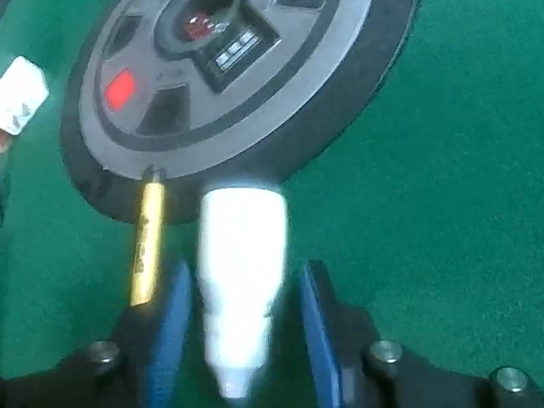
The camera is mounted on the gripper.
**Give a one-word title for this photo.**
Gripper

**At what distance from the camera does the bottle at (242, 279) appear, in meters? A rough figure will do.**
0.11

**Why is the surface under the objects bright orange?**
The surface isn't orange; it is green.

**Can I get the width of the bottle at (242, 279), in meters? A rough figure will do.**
0.02

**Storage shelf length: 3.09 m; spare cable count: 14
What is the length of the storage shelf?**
3.09 m

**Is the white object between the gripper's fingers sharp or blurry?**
Blurry and overexposed

